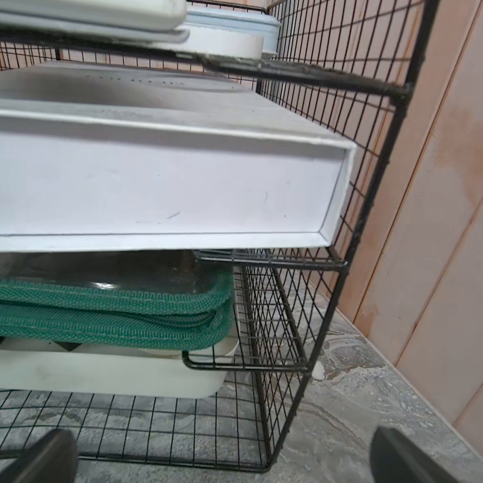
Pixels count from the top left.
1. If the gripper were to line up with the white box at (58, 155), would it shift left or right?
It's left for the white box at (58, 155).
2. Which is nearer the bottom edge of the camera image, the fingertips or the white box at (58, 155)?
The fingertips are nearer the bottom of the camera image than the white box at (58, 155).
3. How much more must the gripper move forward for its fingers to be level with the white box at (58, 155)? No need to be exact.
Around 5 cm forward.
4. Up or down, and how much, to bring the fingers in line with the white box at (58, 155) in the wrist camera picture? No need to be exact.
Around 7 cm up, I think.
